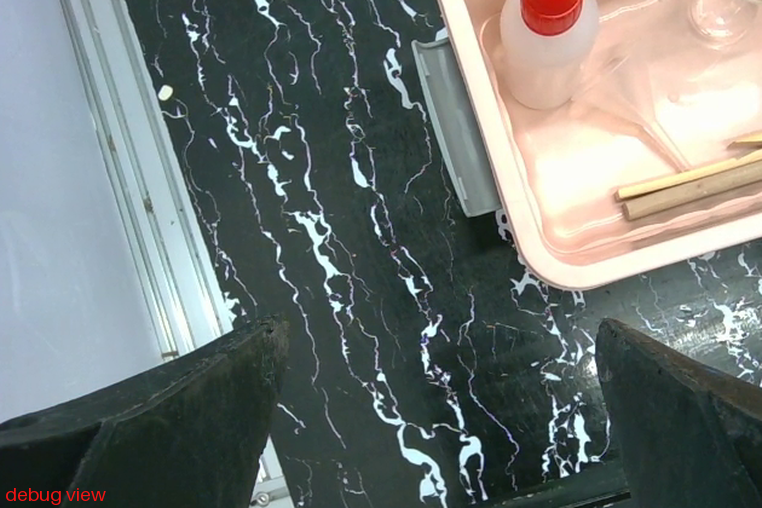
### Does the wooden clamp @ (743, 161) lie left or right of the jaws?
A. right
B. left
A. right

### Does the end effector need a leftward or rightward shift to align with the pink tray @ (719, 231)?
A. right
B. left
A. right

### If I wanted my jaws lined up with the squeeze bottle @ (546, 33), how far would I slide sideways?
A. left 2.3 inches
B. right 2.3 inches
B. right 2.3 inches

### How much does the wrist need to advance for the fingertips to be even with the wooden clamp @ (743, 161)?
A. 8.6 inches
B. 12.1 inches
A. 8.6 inches

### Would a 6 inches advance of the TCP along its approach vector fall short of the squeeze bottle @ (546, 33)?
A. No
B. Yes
B. Yes

